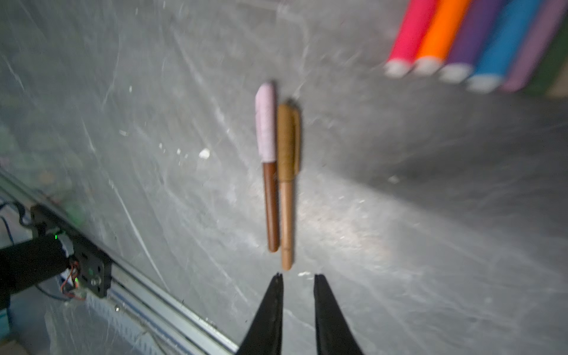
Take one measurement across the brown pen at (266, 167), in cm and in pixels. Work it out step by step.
Actual size ≈ 13.7 cm
Opposite edges: (264, 83), (269, 250)
Size in pixels = sqrt((269 - 264)^2 + (250 - 83)^2) = 167 px
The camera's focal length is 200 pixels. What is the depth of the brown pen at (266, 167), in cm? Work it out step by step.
Depth = focal length * actual size / size in pixels = 200 * 13.7 / 167 = 16.4 cm
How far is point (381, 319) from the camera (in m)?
0.169
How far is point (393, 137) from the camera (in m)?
0.143
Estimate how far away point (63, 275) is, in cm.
31.3
